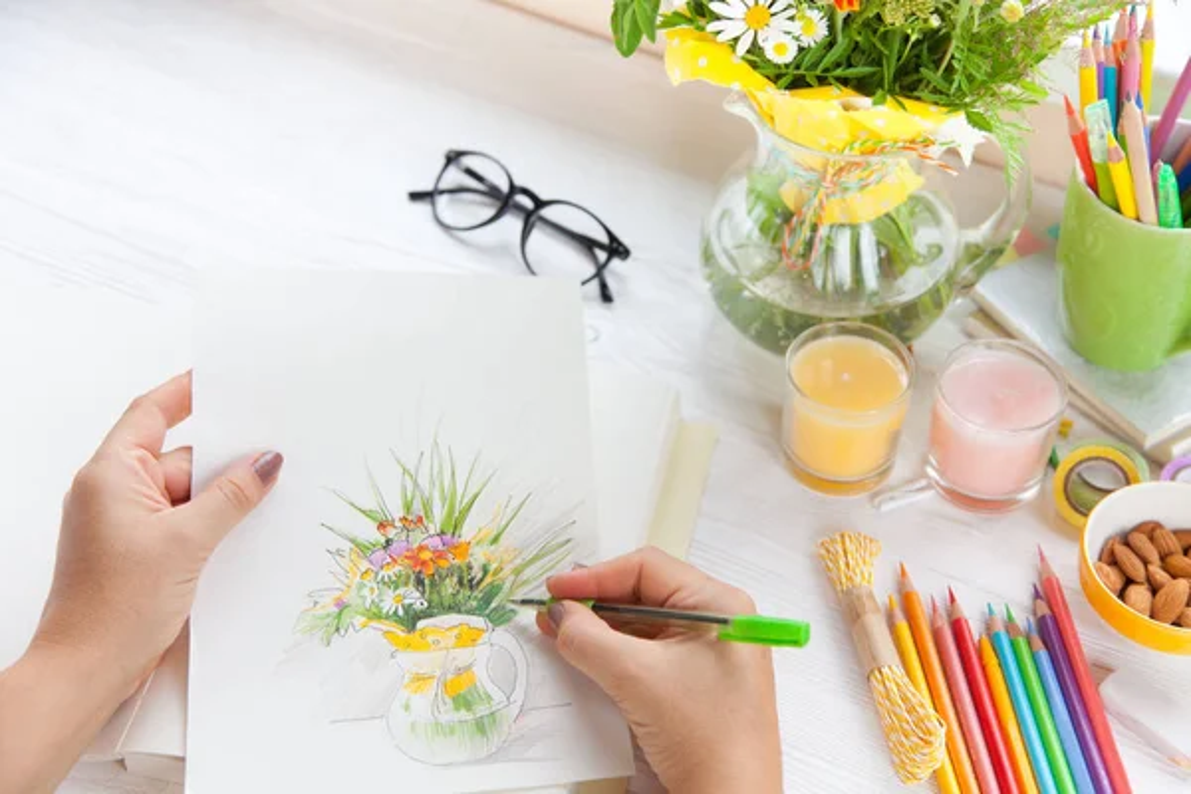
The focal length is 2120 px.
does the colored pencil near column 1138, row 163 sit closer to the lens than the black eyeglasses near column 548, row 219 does yes
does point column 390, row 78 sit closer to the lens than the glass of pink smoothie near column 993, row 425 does no
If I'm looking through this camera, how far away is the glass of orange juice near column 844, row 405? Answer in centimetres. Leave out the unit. 115.5
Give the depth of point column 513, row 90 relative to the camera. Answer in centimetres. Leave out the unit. 138.4
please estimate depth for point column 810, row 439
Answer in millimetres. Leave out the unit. 1151
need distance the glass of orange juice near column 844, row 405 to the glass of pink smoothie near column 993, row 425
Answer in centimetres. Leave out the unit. 8.1
